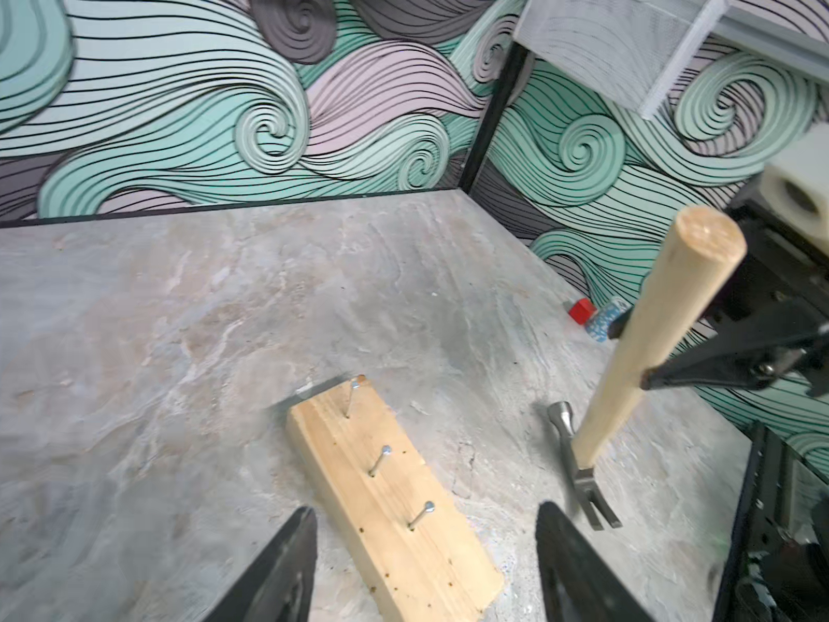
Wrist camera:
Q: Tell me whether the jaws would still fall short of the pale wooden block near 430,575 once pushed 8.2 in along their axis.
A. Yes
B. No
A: B
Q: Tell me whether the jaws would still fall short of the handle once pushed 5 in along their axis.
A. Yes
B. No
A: B
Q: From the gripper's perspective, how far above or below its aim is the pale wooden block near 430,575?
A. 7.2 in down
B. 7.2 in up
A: A
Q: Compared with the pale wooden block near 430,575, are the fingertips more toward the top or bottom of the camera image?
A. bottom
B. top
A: B
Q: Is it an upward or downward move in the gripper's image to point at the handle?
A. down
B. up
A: B
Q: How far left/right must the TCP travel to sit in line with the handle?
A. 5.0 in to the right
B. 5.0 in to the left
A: A
